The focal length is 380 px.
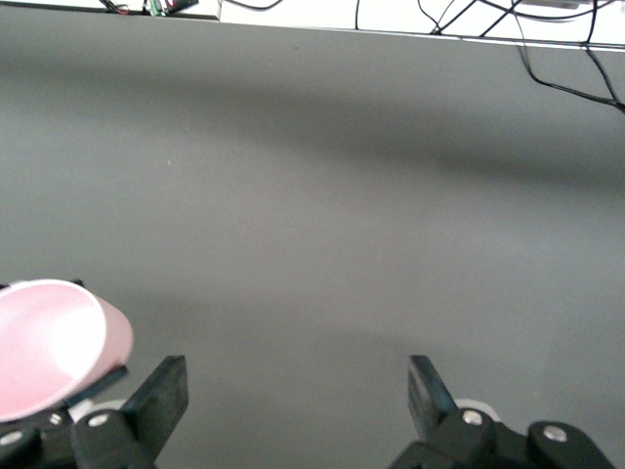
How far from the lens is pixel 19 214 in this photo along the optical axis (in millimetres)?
704

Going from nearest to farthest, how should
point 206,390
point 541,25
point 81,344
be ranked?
point 81,344
point 541,25
point 206,390

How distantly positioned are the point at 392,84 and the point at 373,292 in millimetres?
324

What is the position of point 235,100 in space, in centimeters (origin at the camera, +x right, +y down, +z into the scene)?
(-13.2, -22.5, 62.6)

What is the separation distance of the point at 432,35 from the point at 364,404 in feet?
1.908

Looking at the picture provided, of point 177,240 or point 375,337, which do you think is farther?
point 177,240

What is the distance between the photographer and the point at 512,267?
557mm

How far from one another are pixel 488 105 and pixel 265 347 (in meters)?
0.515

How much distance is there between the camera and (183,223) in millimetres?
648

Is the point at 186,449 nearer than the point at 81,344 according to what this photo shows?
No

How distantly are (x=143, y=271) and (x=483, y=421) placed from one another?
662 millimetres

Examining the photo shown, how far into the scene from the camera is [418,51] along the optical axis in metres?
0.574

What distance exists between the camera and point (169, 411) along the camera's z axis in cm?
13.5

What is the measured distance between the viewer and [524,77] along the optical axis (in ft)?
1.798

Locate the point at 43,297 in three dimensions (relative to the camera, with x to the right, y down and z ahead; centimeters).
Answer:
(-26.3, 6.0, 36.2)

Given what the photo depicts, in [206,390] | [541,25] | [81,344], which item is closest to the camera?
[81,344]

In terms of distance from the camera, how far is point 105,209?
67.3cm

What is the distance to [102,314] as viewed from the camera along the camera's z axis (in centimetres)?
36.1

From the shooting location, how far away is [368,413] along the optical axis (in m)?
0.600

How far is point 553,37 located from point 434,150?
0.227m

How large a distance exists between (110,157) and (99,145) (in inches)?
1.31

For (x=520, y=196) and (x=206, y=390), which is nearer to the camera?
(x=520, y=196)

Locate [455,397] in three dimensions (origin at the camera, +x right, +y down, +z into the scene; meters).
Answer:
(0.215, 0.247, 0.576)
